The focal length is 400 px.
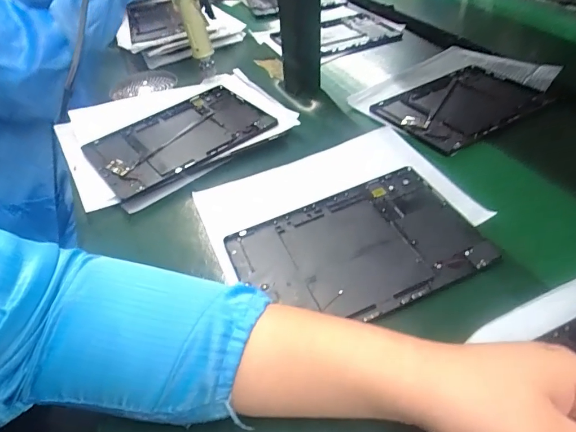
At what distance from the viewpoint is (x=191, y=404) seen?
0.876 ft

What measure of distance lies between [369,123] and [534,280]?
29.9 cm

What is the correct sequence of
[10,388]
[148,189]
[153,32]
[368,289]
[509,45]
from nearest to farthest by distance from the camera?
1. [10,388]
2. [368,289]
3. [148,189]
4. [153,32]
5. [509,45]

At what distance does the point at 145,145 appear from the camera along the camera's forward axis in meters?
0.549

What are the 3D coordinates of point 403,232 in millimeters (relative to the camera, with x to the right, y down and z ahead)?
(121, 17, 418)

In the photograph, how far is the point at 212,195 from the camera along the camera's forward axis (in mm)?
498

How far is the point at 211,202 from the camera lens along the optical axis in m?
0.505

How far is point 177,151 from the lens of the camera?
0.530m

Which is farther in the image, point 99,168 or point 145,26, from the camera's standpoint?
point 145,26

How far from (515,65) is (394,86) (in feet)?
0.693

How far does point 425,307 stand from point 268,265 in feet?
0.504

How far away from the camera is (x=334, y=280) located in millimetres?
386

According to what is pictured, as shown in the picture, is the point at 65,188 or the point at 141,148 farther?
the point at 65,188

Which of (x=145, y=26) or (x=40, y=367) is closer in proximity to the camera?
(x=40, y=367)

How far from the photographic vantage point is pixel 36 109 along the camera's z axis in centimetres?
59.9

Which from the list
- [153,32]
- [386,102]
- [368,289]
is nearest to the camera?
[368,289]

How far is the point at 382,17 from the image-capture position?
0.943m

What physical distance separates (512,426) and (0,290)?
31.6 centimetres

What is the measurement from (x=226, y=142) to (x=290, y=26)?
1.283 feet

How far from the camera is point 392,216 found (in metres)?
0.432

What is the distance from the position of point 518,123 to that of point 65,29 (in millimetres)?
668

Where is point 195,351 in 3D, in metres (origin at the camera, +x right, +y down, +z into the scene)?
(-0.062, 0.091, 0.267)

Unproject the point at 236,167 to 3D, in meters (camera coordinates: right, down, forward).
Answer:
(-0.066, -0.063, 0.518)
